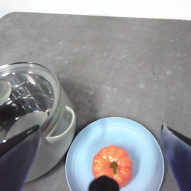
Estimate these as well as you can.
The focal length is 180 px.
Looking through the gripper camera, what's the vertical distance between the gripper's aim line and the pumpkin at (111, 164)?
Down by 6.5 inches.

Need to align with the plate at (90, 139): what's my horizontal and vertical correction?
Left by 0.9 inches, then down by 7.0 inches.

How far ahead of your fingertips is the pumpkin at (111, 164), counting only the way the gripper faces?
About 5.6 inches.

